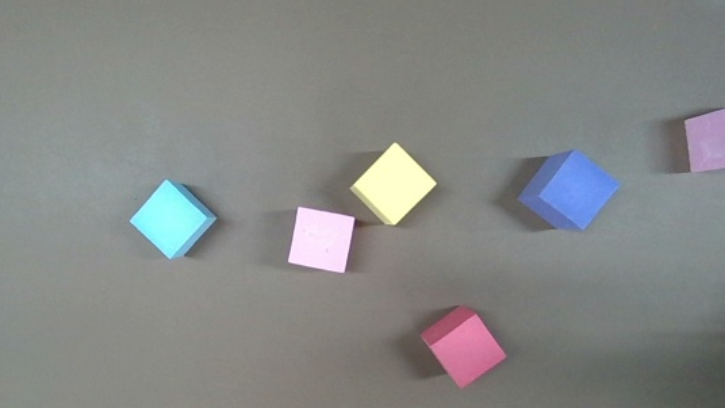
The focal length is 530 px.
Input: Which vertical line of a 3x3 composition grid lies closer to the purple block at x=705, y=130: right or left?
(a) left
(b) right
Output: b
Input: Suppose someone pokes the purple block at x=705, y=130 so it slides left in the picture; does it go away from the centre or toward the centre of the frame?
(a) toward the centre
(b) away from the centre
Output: a
